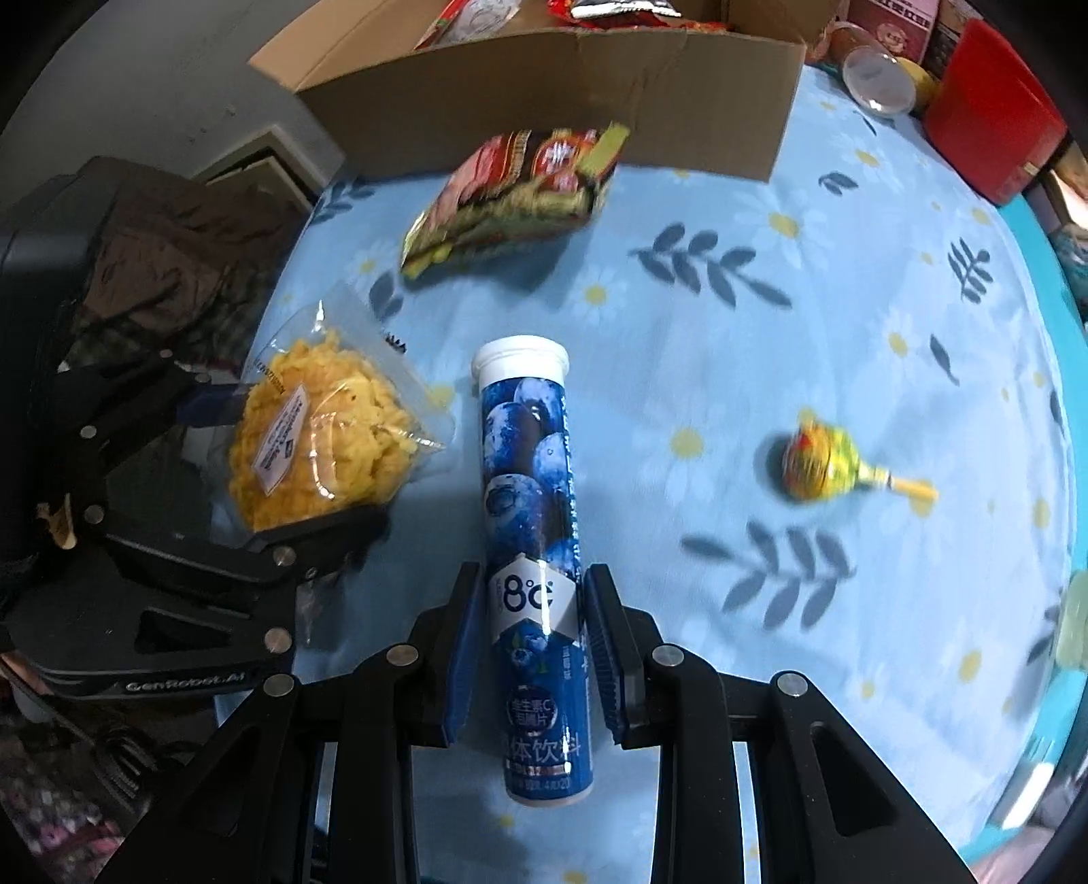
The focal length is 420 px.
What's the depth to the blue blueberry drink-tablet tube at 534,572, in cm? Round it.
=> 11
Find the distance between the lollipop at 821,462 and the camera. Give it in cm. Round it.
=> 11
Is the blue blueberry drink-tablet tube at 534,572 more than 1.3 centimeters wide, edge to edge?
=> yes
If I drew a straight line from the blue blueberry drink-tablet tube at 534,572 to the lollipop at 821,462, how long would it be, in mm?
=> 93
